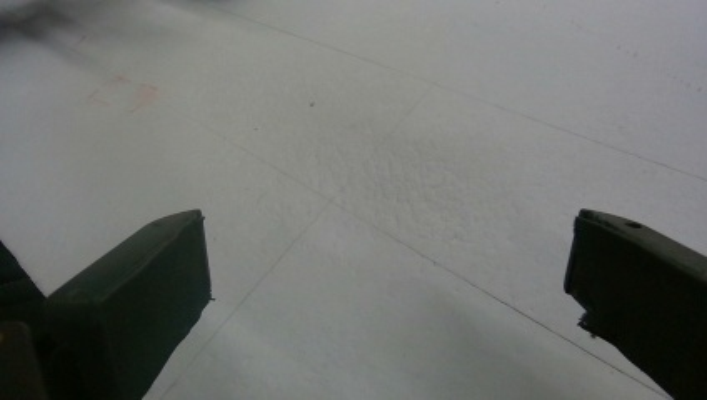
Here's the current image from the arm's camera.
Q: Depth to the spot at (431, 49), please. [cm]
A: Somewhere near 22.3 cm.
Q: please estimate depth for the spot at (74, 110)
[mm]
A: The camera is 232 mm from the spot at (74, 110).
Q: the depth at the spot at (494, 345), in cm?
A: The spot at (494, 345) sits about 12.8 cm away.
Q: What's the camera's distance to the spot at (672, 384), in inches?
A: 2.6 in from the camera.
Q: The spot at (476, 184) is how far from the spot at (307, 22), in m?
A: Somewhere around 0.173 m.
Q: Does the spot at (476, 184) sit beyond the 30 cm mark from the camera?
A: no
